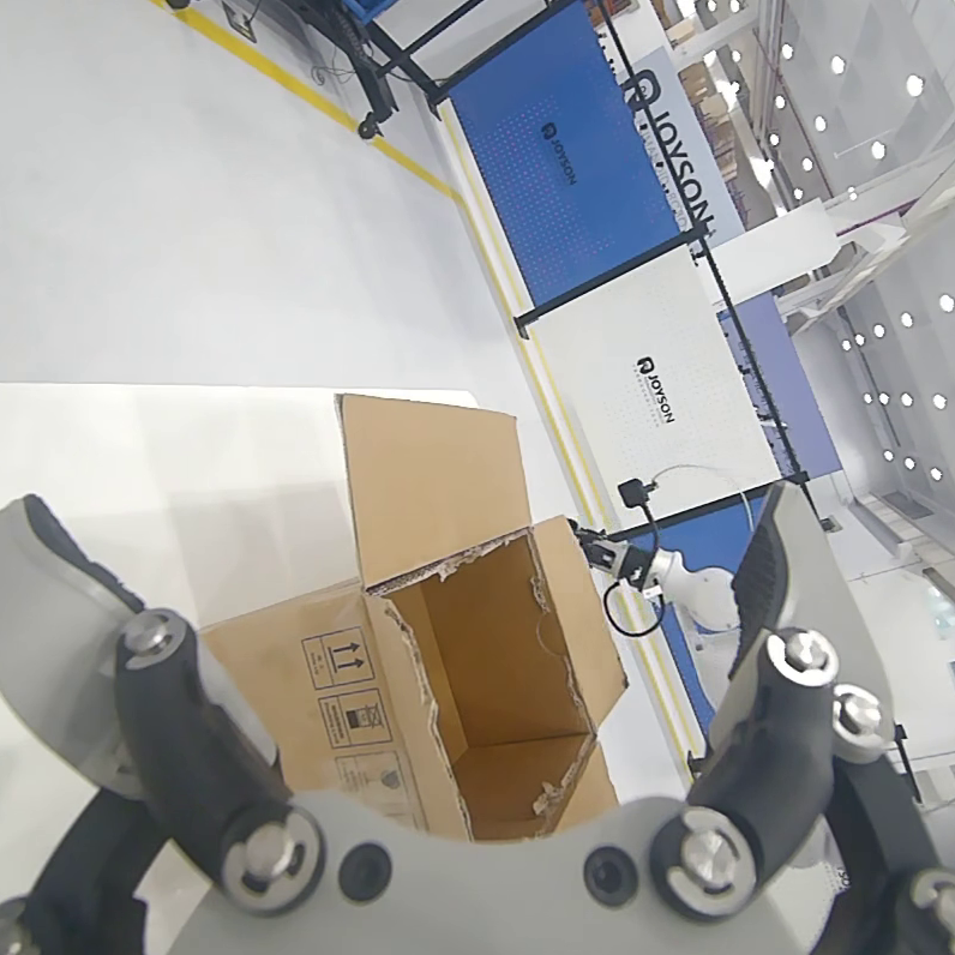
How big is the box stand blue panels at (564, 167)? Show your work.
Physical size ≈ 145.3 cm
Edge pixels: (510, 44), (610, 272)
Size in pixels = √((610 − 510)² + (272 − 44)²) = 249 px
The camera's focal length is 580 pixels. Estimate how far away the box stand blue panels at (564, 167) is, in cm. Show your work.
Depth = focal length × physical size ÷ size in pixels = 580 × 145.3 ÷ 249 = 338.4 cm
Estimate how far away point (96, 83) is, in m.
1.292
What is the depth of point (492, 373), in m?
2.862
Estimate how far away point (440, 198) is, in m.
3.056
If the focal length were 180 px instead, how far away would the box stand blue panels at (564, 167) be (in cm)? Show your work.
Depth = focal length × physical size ÷ size in pixels = 180 × 145.3 ÷ 249 = 105.0 cm
